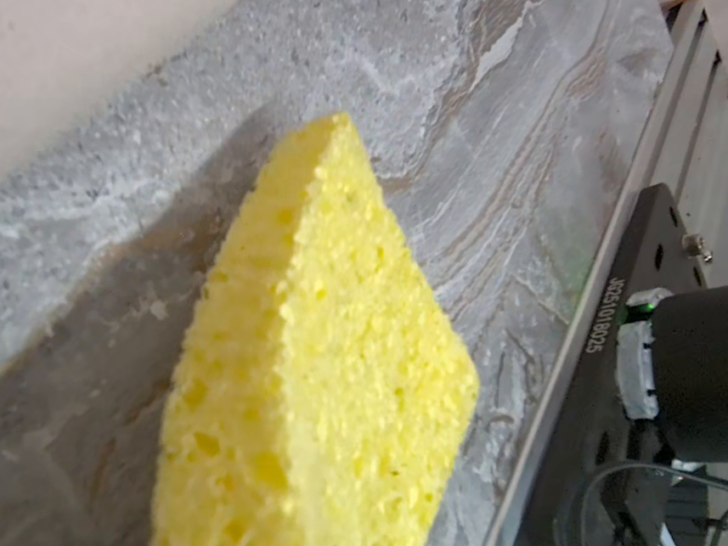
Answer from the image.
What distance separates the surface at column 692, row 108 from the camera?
About 15.5 in.
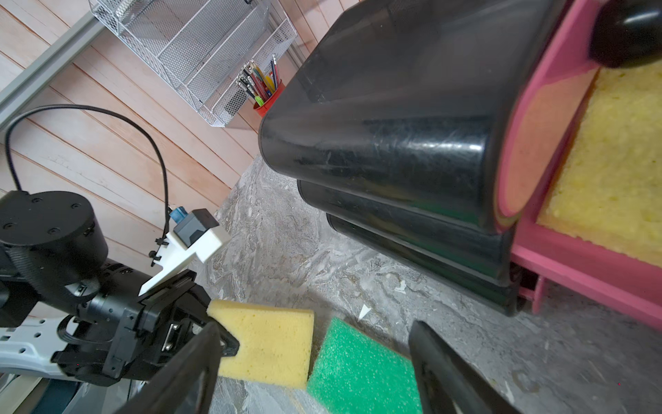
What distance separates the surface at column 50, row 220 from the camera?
About 7.2 in.
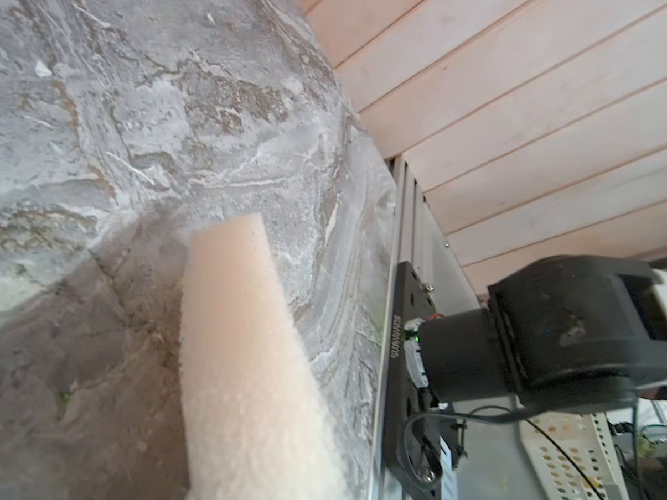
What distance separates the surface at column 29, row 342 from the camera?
About 3.4 in.
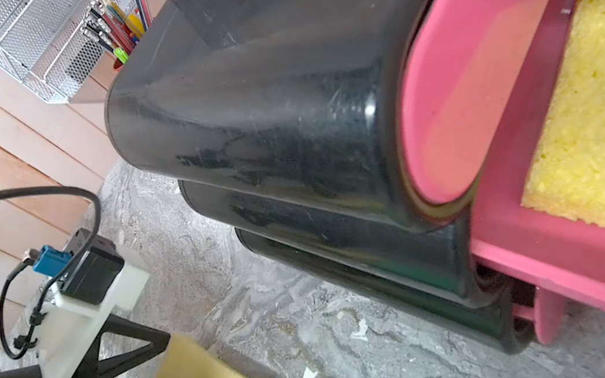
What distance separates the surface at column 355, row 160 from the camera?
About 3.9 in.
